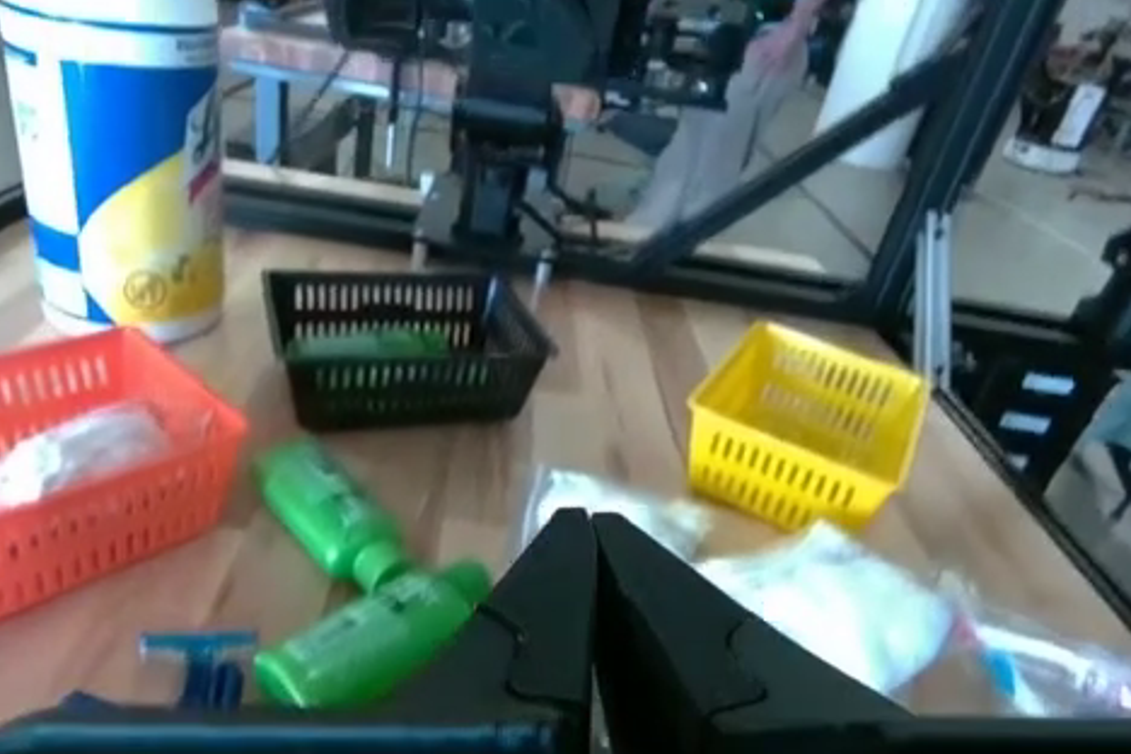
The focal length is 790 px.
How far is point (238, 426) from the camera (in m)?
0.33
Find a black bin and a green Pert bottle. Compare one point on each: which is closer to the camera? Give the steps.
Black bin: pixel (472, 383), depth ≈ 45.2 cm
Green Pert bottle: pixel (327, 511), depth ≈ 34.9 cm
Compare the depths: 34.9 < 45.2
Answer: green Pert bottle
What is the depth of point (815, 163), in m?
0.65
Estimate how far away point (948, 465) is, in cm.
52.7
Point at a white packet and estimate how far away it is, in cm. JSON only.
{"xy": [820, 588], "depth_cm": 33.7}
